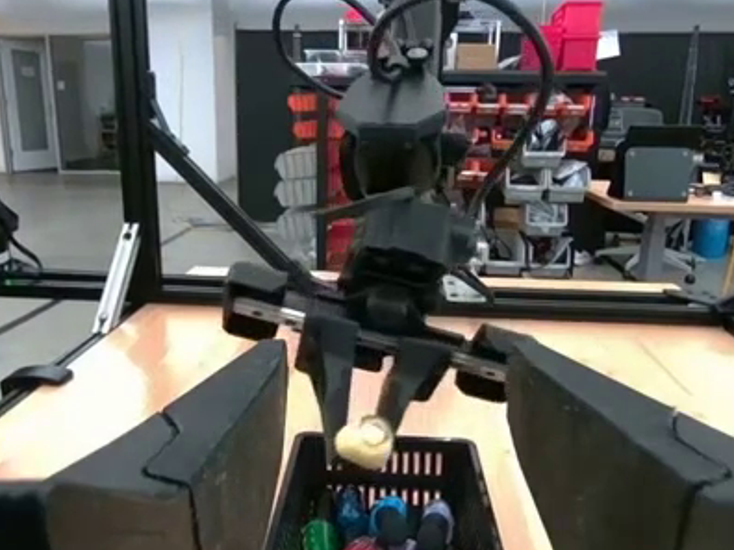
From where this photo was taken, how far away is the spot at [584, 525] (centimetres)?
About 8.1 centimetres.
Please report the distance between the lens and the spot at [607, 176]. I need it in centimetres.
Around 237.9 centimetres.
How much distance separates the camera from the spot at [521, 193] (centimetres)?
It's roughly 221.9 centimetres from the lens.
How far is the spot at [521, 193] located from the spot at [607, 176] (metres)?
Best guess: 0.411 metres.
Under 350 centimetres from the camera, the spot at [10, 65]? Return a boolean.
false
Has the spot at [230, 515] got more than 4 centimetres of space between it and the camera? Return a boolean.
true
